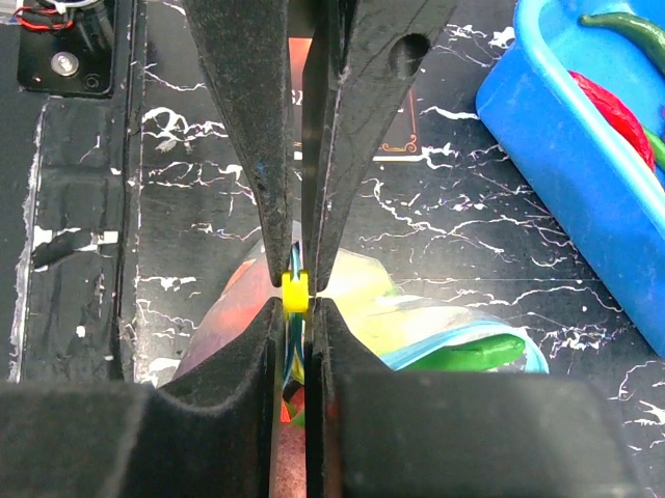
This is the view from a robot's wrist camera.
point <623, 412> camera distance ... 0.44 meters.
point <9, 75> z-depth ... 0.35 meters.
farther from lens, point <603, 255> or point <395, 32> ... Point <603, 255>.
